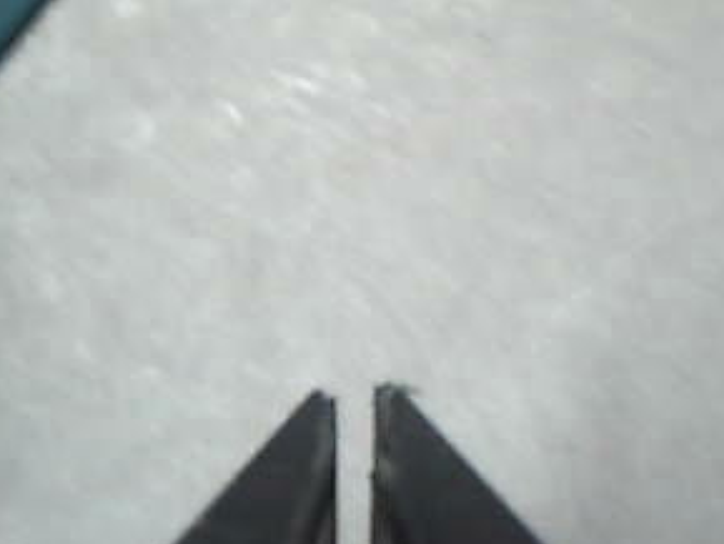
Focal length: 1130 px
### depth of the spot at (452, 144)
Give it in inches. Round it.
14

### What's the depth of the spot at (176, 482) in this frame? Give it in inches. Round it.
11

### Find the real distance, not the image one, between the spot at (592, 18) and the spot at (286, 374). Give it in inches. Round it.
7

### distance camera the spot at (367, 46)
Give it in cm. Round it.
38

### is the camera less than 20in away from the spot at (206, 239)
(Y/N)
Y.

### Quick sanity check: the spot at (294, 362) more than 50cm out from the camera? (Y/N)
N.

